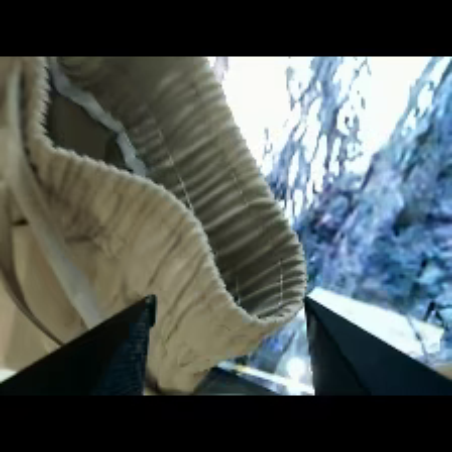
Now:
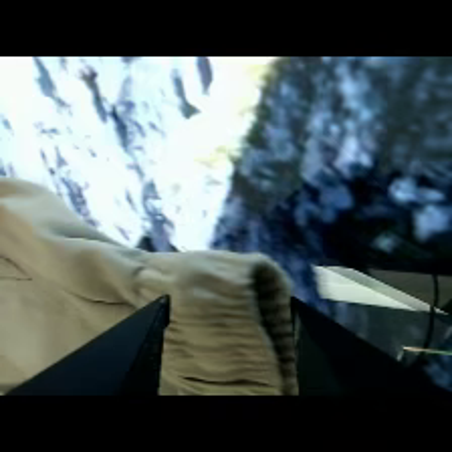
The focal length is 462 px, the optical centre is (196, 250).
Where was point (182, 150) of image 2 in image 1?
out of view
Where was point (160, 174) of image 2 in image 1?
out of view
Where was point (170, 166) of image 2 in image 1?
out of view
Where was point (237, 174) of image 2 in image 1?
out of view
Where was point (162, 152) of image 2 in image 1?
out of view
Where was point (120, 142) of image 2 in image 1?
out of view
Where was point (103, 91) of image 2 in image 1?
out of view
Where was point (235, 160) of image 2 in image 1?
out of view
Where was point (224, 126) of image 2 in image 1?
out of view
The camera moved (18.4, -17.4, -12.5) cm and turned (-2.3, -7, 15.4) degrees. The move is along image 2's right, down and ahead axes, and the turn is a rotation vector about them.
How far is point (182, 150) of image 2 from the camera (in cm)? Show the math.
In image 1: out of view, so can't triangulate
Estimated depth ≈ 17.6 cm
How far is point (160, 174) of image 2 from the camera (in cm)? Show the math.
In image 1: out of view, so can't triangulate
Estimated depth ≈ 18.6 cm
